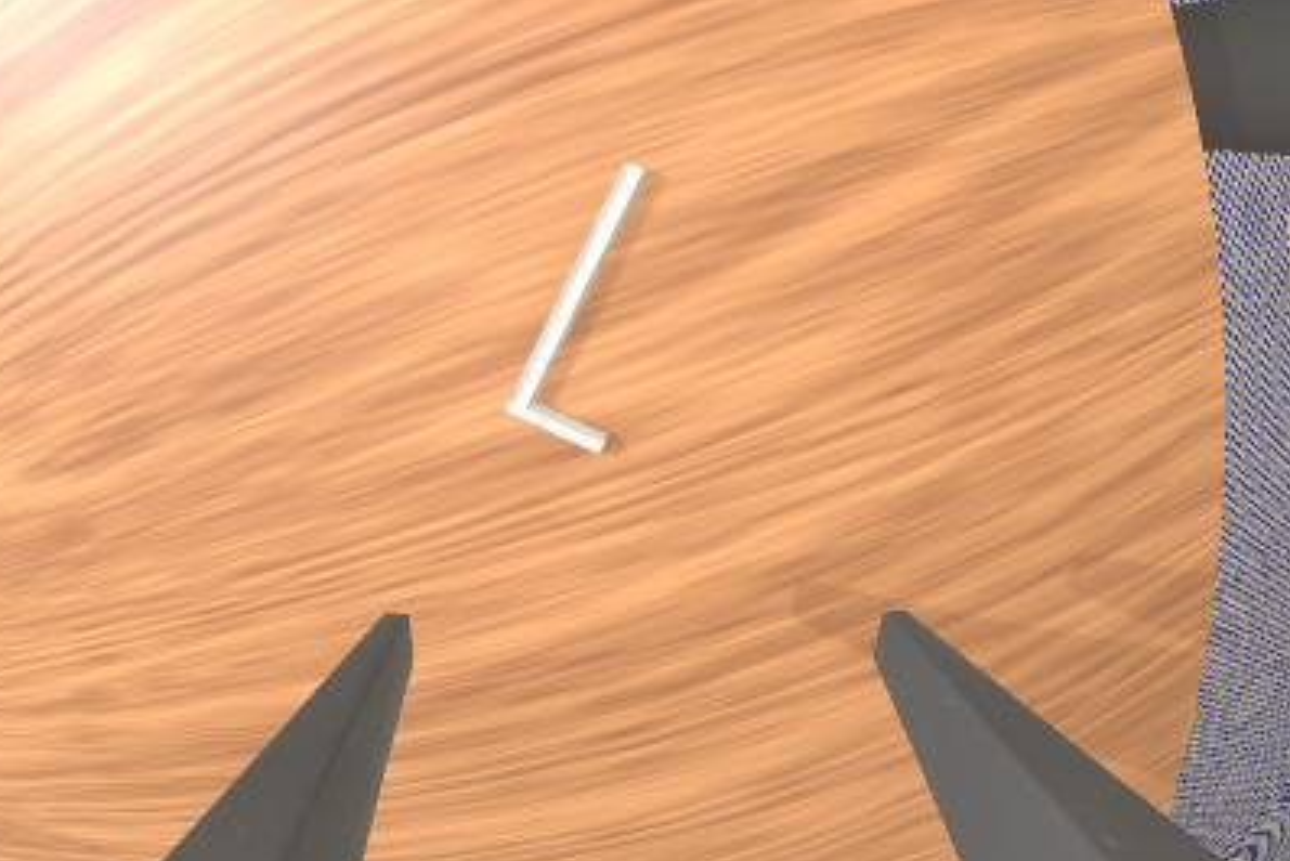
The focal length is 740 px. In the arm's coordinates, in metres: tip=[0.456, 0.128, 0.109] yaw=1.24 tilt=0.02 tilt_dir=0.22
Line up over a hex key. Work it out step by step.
Hex key: at (567, 313)
Going straight down, the gripper lands at: (625, 472)
Gap right in the picture ≈ -0.013 m
Gap up in the picture ≈ 0.034 m
Picture right, in the arm's axes = (cos(yaw), sin(yaw)) = (cos(1.24), sin(1.24)) = (0.325, 0.946)
Picture up, in the arm's axes = (-sin(yaw), cos(yaw)) = (-0.946, 0.325)
Move = gap right · picture right + gap up · picture up = -0.013 · (0.325, 0.946) + 0.034 · (-0.946, 0.325) = (-0.036, -0.001) m
Goal = tip + move = (0.456, 0.128) + (-0.036, -0.001) = (0.420, 0.127) m
Length of the move = √((-0.036)² + (-0.001)²) = 0.036 m
Lined up already (within 0.02 m)? 0.036 ≥ 0.02, so no
